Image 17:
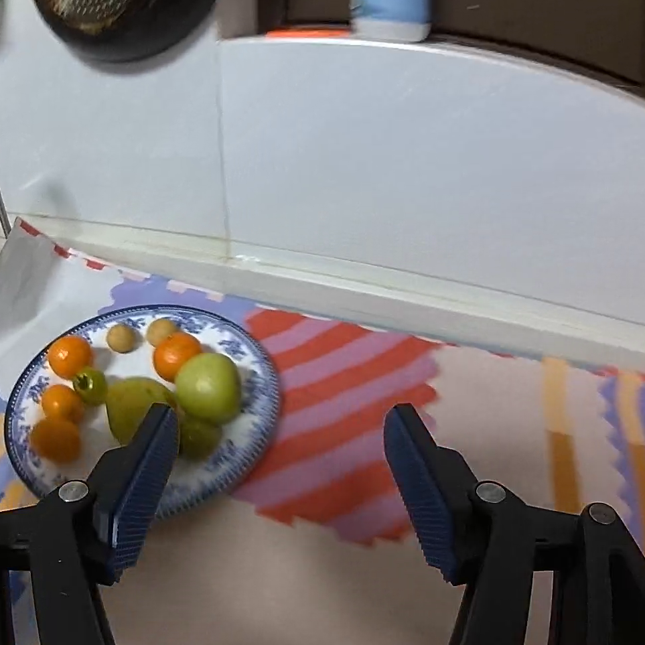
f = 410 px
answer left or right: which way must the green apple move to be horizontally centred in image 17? right
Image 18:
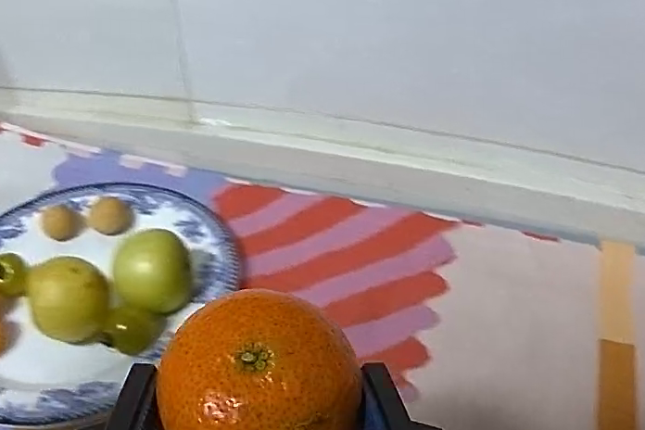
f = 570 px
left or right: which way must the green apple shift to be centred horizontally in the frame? right
